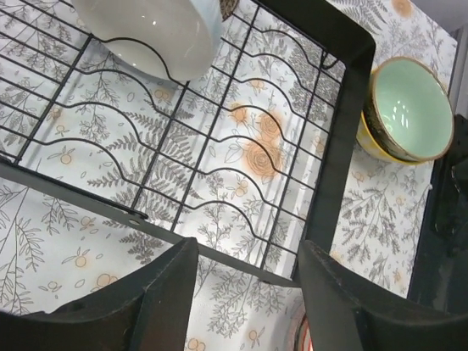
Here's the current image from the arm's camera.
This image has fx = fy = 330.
The white bowl @ (181, 29) is on the left or the right of the end effector? Answer: Left.
Sideways adjustment for the pale green bowl @ (410, 101)? [centimeters] A rough figure will do. Write numbers in words. Answer: Right: nineteen centimetres.
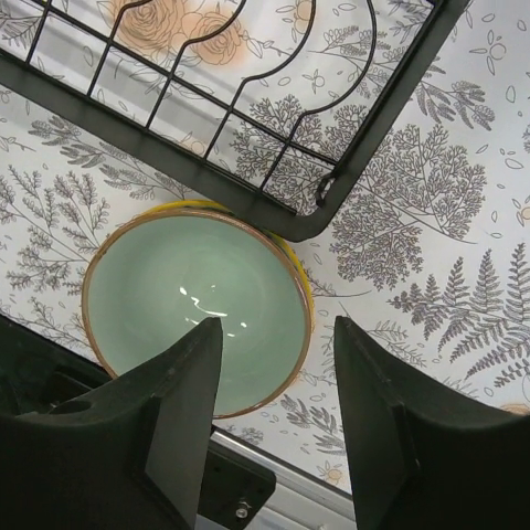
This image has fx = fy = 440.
The pale green bowl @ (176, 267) is on the left or the right of the end effector? Answer: Left.
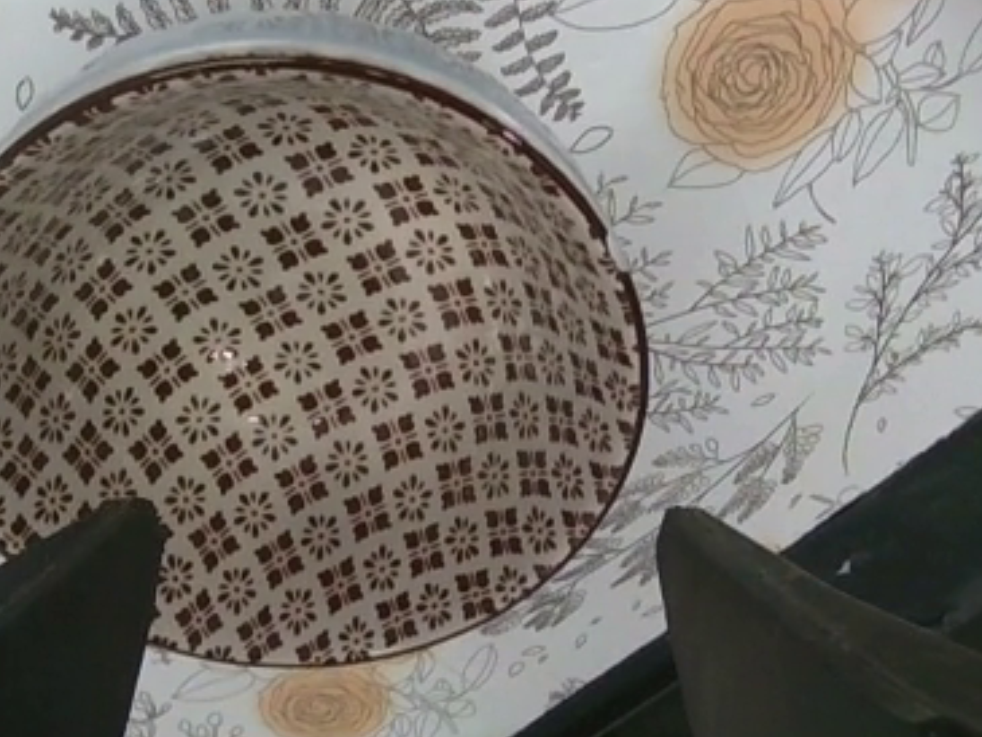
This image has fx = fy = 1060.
The brown lattice bowl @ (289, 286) is on the left or the right of the end effector? Answer: Left.
